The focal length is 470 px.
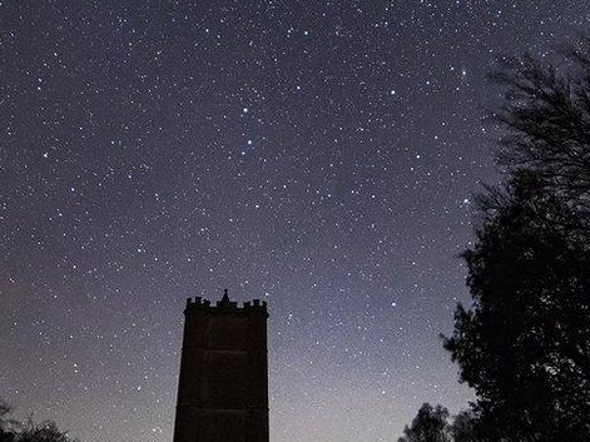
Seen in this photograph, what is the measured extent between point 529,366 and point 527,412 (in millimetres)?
1401

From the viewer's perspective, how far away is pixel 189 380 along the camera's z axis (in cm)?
2733

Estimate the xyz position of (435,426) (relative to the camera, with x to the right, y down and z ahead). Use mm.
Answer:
(14382, 21547, 53384)

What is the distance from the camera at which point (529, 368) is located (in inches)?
645

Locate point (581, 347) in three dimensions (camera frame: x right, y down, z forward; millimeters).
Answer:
(9028, 3940, 16350)

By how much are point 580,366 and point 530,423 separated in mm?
2396

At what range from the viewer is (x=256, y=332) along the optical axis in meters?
29.9

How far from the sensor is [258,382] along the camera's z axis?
28.0 meters

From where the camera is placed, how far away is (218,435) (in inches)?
1028

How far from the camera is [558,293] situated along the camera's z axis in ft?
50.6

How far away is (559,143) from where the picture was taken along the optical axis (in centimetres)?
1285

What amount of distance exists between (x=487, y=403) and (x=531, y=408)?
5.51ft

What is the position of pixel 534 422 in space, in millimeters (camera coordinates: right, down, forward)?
(7224, 6124, 15780)

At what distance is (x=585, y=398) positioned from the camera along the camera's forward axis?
620 inches

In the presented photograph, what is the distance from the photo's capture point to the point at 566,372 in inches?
632
